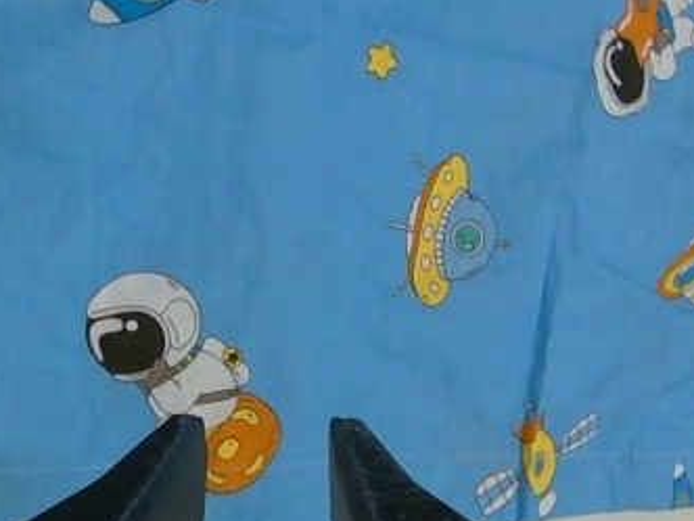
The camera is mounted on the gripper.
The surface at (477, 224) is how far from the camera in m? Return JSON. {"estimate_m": 0.325}
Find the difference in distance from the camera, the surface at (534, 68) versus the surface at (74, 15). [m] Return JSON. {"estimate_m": 0.090}
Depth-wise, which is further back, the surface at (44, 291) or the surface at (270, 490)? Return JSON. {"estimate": "surface at (270, 490)"}
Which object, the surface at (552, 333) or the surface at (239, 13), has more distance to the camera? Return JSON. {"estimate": "surface at (552, 333)"}
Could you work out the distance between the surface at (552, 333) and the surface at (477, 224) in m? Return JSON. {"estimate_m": 0.061}
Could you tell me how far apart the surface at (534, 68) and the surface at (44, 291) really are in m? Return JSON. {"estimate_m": 0.206}
